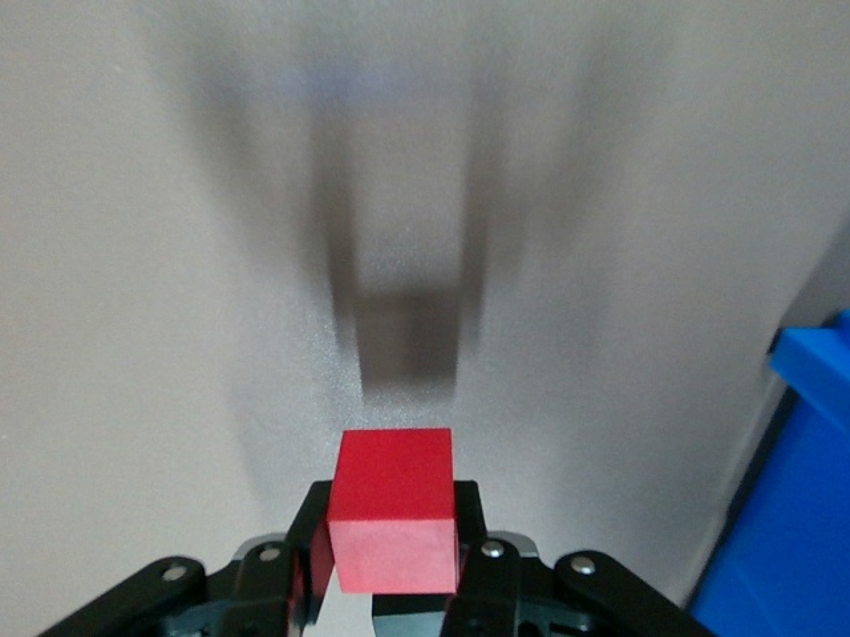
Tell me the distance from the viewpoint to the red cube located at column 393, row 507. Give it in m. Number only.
0.141
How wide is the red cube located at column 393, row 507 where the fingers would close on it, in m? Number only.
0.034
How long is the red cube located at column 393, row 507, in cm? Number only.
4.8
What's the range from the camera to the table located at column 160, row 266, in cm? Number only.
17.0
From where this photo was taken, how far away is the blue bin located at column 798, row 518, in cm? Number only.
19.7
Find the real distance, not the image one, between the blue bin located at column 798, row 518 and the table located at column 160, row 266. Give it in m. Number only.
0.253
